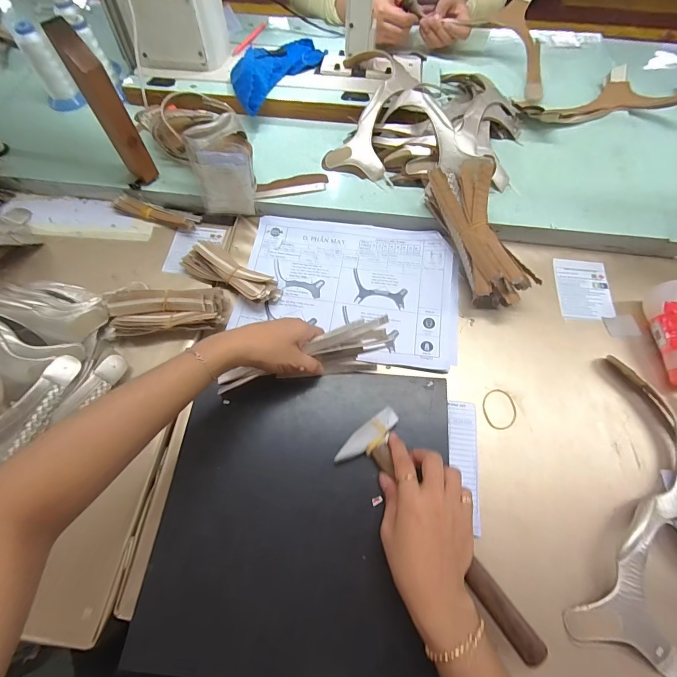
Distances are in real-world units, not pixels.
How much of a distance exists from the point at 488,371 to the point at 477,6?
77.1cm

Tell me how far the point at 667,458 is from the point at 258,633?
0.483 metres

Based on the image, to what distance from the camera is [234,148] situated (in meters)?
0.474

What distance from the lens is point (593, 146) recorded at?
593 mm

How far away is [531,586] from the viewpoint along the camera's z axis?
0.370m

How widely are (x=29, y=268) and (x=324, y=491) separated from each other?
52.5 cm

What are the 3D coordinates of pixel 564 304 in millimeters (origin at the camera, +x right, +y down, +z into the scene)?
(316, -48, 505)

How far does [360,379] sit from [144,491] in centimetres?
27.7

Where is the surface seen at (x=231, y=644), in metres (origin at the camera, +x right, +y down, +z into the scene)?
(-0.100, 0.284, 0.336)

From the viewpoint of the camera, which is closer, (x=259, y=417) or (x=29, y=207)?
(x=259, y=417)

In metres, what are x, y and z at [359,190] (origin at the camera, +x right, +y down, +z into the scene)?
(0.032, -0.228, 0.556)

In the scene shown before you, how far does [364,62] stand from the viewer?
63.5cm

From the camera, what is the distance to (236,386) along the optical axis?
1.409 ft

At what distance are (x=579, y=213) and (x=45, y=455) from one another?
0.683 meters

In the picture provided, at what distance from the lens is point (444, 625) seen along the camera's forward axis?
0.292 m

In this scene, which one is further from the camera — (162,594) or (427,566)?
(162,594)

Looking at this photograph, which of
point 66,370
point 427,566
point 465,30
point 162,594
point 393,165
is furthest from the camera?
point 465,30

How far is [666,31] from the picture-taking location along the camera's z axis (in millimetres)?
1827

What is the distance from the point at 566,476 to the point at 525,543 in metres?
0.089

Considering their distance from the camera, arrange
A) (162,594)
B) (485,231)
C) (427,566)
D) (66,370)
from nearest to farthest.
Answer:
(427,566) → (162,594) → (66,370) → (485,231)

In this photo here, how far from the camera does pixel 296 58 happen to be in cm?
65.6

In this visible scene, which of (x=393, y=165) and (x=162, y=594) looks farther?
(x=393, y=165)

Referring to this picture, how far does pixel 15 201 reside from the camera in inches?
22.76
